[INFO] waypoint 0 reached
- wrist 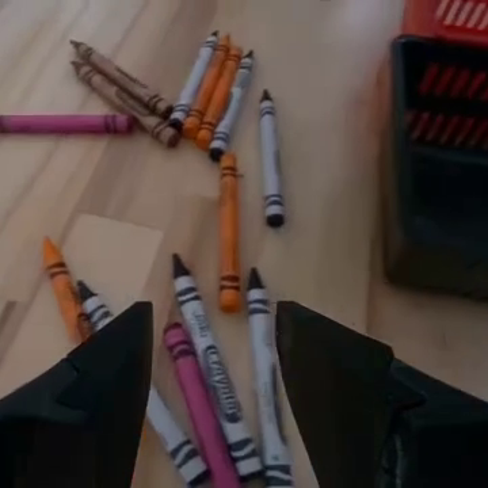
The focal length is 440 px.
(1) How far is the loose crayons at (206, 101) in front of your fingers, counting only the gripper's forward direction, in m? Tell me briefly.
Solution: 0.159 m in the pointing direction.
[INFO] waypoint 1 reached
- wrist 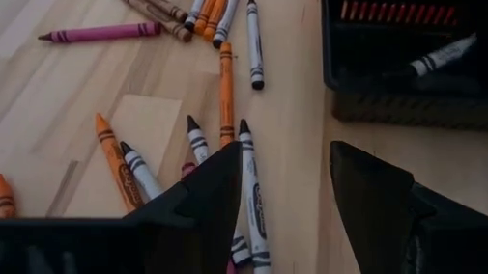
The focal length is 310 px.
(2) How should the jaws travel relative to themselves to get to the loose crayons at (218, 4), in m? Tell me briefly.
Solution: Go 0.047 m left, 0.044 m up and 0.167 m forward.
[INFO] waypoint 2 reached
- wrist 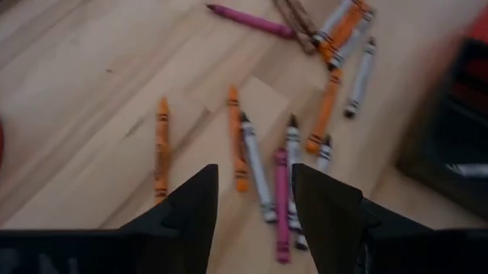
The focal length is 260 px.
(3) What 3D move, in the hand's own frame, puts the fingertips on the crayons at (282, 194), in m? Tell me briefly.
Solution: 0.026 m right, 0.057 m down and 0.072 m forward.
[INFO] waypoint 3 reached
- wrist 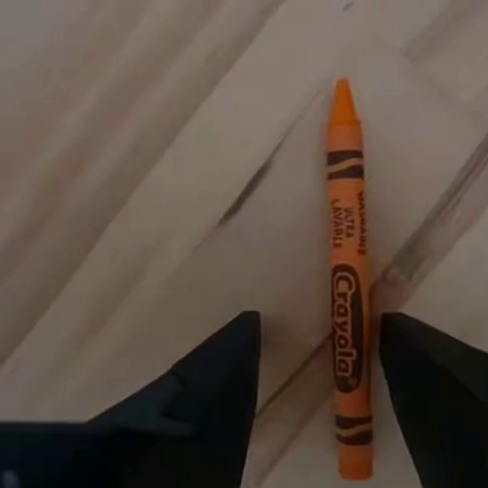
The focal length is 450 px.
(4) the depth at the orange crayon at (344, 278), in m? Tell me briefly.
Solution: 0.098 m from the camera.
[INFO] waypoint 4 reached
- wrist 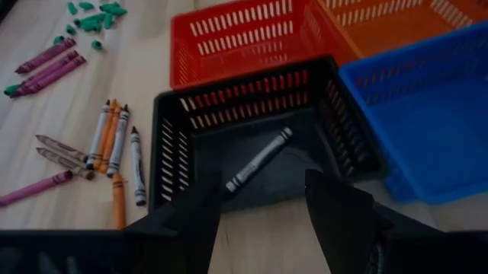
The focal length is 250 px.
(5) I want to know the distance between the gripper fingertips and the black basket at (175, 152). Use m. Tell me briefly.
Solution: Roughly 0.126 m.
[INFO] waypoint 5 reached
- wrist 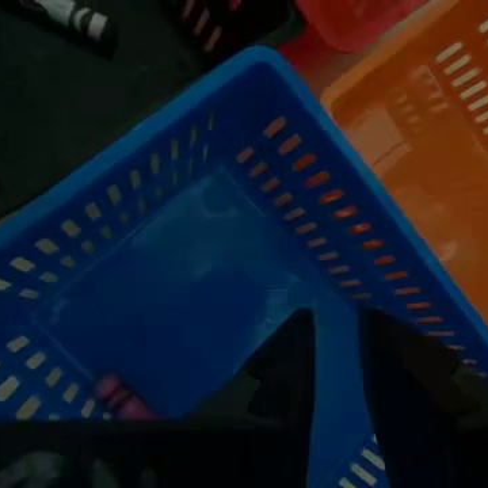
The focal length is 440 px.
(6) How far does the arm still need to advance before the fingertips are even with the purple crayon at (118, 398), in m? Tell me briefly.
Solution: 0.024 m.
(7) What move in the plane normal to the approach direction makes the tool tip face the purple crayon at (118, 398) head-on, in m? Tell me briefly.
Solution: I'd say 0.072 m left and 0.042 m down.
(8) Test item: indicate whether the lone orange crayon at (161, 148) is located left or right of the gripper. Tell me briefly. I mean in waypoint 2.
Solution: Going by the photo, left.
